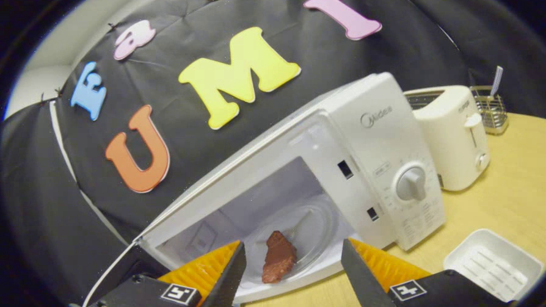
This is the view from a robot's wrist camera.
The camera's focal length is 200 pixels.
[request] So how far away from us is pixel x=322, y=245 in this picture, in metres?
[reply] The depth is 0.290 m.
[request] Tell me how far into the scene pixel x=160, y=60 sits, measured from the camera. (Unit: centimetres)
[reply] About 60.7 cm.
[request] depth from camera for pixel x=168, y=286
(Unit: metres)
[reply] About 0.061 m from the camera.
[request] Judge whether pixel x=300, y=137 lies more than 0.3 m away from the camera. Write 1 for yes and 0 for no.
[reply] 0
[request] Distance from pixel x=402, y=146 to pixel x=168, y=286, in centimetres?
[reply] Straight line: 22.4 cm.
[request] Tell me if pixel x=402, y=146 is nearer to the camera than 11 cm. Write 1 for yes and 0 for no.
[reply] 0
